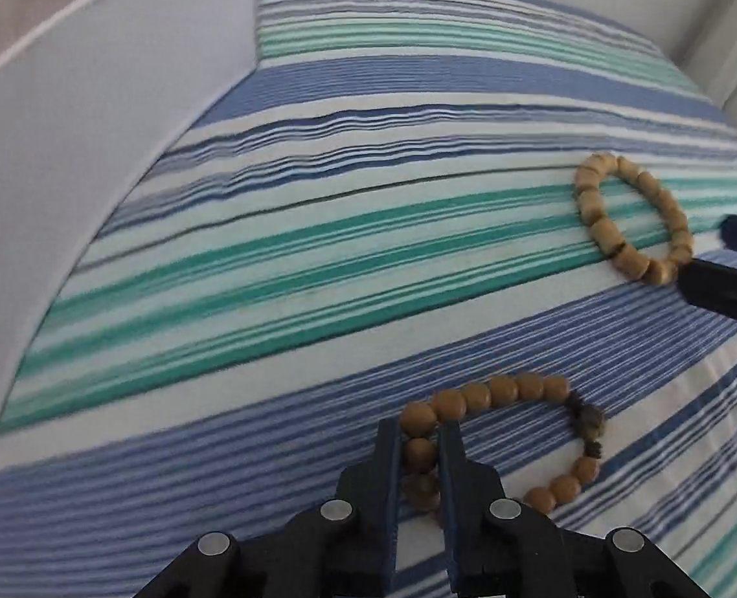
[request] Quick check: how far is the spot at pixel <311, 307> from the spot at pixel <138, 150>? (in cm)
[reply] Approximately 11.9 cm
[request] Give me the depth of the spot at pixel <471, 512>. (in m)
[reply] Approximately 0.071 m
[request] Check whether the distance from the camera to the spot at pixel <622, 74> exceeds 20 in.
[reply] No
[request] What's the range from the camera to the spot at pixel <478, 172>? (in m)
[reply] Approximately 0.191 m
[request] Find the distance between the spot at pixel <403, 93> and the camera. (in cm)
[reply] Approximately 21.9 cm
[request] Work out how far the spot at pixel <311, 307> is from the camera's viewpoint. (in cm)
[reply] Approximately 14.7 cm
